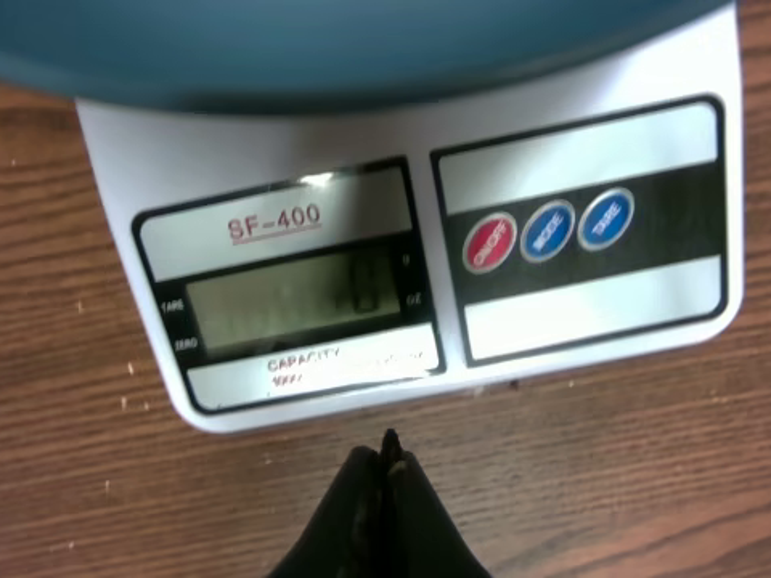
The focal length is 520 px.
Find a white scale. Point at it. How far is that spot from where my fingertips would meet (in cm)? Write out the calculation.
Where the fingertips would meet: pixel (383, 474), depth ≈ 9.5 cm
White scale: pixel (424, 249), depth ≈ 12.8 cm
Forward = object depth − fingertip depth = 12.8 − 9.5 = 3.3 cm
Right of the fingertips ≈ 1.0 cm
Down from the fingertips ≈ -4.4 cm
Straight-line distance = √(forward² + right² + down²) = √(3.3² + 1.0² + (-4.4)²) = 5.6 cm
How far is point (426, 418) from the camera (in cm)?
15.4
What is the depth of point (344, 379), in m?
0.137
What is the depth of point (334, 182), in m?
0.123
